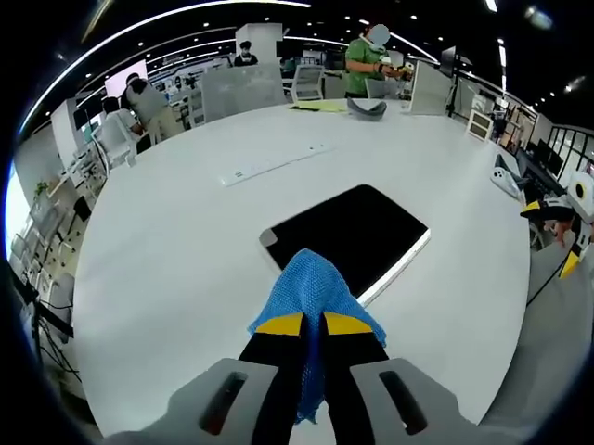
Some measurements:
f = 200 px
the white table near <176, 241> depth (from camera): 0.28 metres
the yellow sheet near <319, 106> to the white power strip near <274, 165> depth separation: 0.41 metres
camera range to pixel <412, 245>: 0.26 metres
pixel <218, 244> depth (from camera): 0.27 metres
distance from camera to pixel <285, 324>: 0.10 metres
